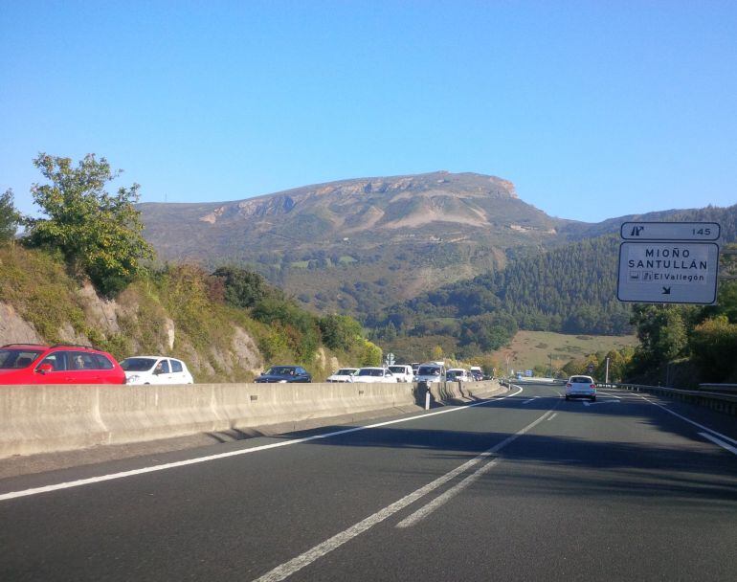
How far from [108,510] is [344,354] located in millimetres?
60950

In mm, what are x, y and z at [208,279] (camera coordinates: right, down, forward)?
(-10378, -712, 53250)

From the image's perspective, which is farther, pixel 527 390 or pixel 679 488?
pixel 527 390

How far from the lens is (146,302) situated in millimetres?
39188

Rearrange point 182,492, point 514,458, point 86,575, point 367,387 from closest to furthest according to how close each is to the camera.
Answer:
point 86,575, point 182,492, point 514,458, point 367,387

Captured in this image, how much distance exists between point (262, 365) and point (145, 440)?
126 feet

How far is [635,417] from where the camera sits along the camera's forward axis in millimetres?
28891

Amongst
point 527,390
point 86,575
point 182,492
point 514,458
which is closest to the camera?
point 86,575

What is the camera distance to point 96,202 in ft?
117

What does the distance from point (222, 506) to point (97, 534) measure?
1.76 metres

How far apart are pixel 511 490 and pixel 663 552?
336 cm

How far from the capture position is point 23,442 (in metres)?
10.3

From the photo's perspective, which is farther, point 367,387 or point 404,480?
point 367,387

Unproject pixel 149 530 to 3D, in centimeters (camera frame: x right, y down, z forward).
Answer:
(-203, 222, 762)

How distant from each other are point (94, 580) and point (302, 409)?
47.5ft

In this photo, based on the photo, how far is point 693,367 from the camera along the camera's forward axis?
73.7 metres

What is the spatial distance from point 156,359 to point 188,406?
440 inches

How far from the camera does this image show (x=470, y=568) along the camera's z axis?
266 inches

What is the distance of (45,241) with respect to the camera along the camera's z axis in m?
34.5

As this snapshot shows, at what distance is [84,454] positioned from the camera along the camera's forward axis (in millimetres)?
11312

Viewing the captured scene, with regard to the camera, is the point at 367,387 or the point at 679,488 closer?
the point at 679,488

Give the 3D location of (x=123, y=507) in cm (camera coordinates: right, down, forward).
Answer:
(-255, 226, 856)

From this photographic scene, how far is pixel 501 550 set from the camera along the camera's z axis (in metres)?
7.39
